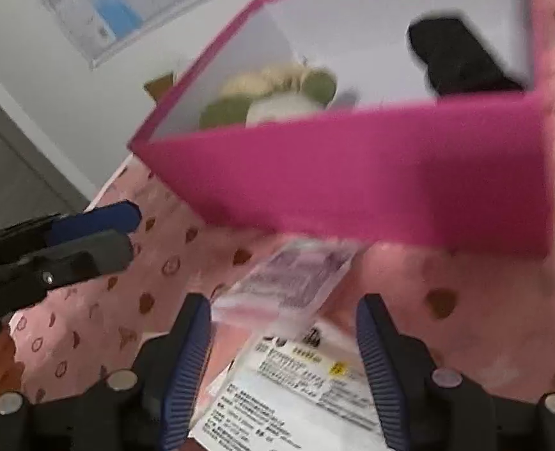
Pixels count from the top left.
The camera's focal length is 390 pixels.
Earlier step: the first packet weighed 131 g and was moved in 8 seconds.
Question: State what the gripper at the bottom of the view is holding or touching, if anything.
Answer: The gripper's fingers are open and it doesn't appear to be holding anything.

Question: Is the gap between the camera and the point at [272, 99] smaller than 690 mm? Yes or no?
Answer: yes

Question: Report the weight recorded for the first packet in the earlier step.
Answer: The first packet weighed 131 g.

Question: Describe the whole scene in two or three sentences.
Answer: A bright pink box with a white interior sits on a pink patterned cloth, with a soft-looking green and cream item and a black item inside it. In front of the box lie a clear plastic packet and a white packet covered in printed text. Dark gripper fingers are visible at the bottom of the view, and another dark gripper-like tool reaches in from the left.

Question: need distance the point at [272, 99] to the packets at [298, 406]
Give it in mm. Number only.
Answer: 222

